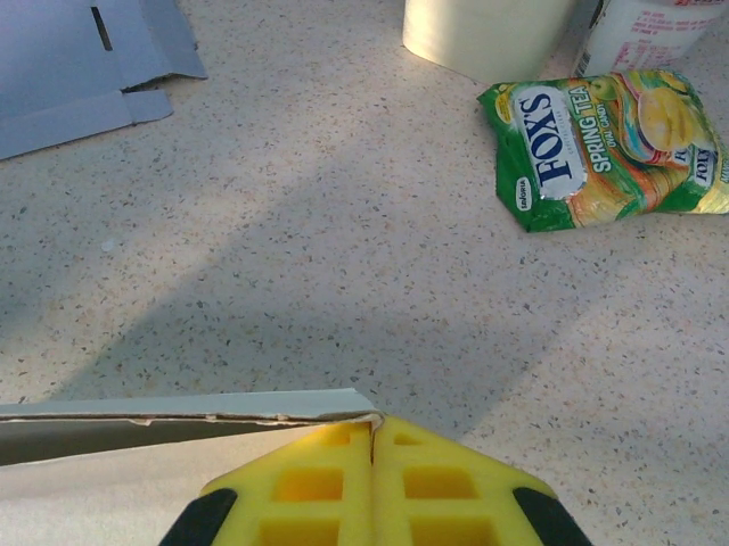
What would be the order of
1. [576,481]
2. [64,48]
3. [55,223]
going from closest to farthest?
[576,481], [55,223], [64,48]

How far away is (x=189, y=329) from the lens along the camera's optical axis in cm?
24.6

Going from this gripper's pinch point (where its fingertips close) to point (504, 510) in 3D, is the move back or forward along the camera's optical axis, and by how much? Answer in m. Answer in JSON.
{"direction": "back", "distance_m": 0.035}

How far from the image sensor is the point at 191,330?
24.5cm

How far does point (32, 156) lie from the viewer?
0.298 metres

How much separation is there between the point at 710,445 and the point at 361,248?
215mm

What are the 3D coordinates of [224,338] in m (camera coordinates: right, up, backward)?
(-0.077, -0.033, -0.244)

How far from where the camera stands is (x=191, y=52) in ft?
1.151

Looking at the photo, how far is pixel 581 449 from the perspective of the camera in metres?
0.226

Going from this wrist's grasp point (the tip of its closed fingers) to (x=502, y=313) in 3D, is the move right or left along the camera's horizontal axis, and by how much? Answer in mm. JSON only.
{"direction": "right", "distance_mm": 78}

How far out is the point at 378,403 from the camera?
23.2 centimetres

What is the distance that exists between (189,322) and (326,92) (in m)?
0.204

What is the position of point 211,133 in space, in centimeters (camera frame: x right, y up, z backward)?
(-11.0, 10.3, -31.6)

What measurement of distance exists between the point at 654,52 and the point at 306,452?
0.364 meters

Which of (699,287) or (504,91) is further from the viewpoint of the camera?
(504,91)

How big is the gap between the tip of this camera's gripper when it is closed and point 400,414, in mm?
142

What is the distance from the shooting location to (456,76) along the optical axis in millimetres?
360

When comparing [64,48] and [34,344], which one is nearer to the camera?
[34,344]

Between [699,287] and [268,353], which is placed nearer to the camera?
[268,353]

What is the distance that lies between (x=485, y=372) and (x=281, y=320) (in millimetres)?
116

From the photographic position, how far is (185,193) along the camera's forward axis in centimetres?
29.0

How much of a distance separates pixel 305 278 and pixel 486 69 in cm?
22.4

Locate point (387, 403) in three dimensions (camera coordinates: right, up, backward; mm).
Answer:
(11, -66, -232)

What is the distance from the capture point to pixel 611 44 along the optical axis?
0.312 m

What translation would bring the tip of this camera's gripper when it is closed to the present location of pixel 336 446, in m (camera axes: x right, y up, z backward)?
(-0.007, 0.005, 0.015)

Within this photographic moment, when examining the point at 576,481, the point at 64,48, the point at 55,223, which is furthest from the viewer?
the point at 64,48

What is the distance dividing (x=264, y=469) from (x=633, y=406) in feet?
0.773
